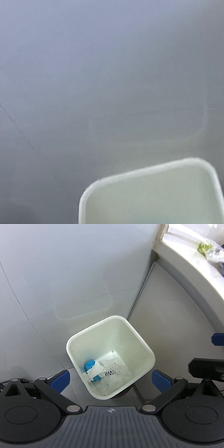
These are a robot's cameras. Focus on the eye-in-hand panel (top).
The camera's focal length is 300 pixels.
Can you tell how far the bin at x=152, y=168 is from the camera?
a) 0.465 m
b) 0.957 m
a
Say the depth of the spot at pixel x=215, y=116.
a) 0.775 m
b) 1.493 m
c) 2.876 m
d) 0.403 m
d
Which has the larger depth value, the spot at pixel x=39, y=212 or the spot at pixel x=16, y=122?
a) the spot at pixel x=39, y=212
b) the spot at pixel x=16, y=122
a
what's the gap in depth from the spot at pixel x=28, y=65 to the spot at pixel x=130, y=206
a) 0.158 m
b) 0.240 m
a
